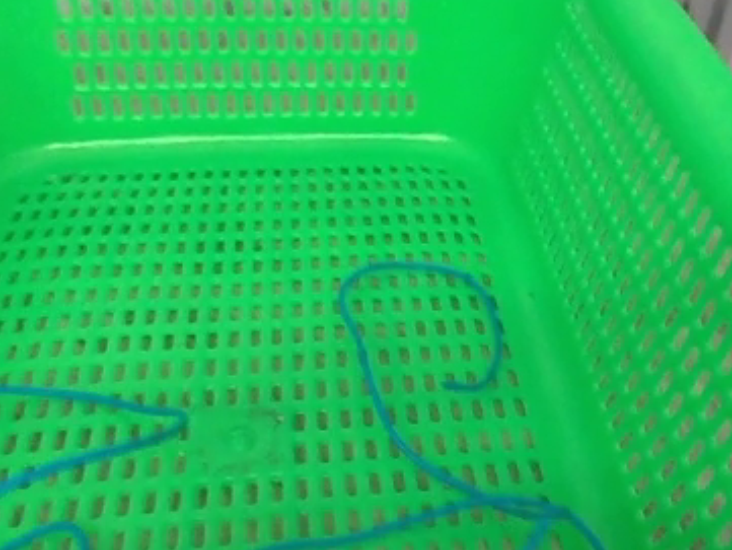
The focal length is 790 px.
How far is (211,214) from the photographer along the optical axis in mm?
302

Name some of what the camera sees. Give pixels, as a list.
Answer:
- blue cable (432, 518)

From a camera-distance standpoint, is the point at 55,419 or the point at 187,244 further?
the point at 187,244

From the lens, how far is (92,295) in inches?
10.84

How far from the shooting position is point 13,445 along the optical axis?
23.1cm

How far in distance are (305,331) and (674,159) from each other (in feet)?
0.412

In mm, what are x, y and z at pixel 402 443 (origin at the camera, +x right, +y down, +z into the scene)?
(10, 47, 220)

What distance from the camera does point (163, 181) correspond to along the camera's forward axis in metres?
0.317

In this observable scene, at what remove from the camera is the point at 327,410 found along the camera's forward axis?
0.768 ft

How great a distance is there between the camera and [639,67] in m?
0.213

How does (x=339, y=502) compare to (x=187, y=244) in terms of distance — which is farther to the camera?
(x=187, y=244)

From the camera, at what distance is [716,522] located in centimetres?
16.1

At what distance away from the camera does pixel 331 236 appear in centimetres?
29.2

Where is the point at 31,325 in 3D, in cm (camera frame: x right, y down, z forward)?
(-10.4, 1.7, 26.3)

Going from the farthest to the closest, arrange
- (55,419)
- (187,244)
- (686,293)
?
(187,244) > (55,419) > (686,293)

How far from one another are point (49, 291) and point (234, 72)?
0.105 meters

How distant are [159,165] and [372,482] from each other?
16.5 cm

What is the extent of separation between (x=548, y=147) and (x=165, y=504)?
17.2 centimetres
